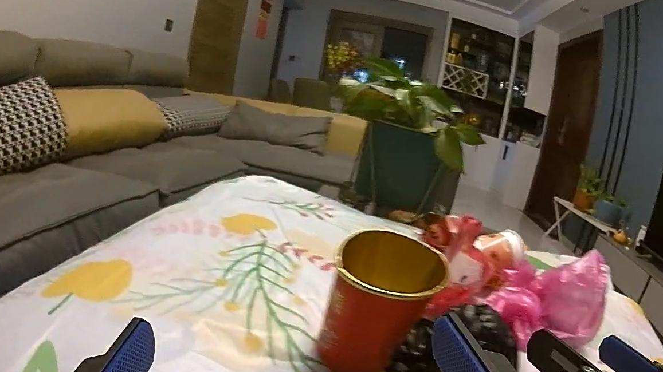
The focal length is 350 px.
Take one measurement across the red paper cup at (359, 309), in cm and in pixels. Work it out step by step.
Physical size ≈ 10.2 cm
Opposite edges: (321, 362), (412, 238)
Apparent size = √((412 - 321)² + (362 - 238)²) = 154 px
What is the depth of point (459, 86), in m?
4.197
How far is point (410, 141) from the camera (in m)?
0.571
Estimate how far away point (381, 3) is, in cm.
409.9
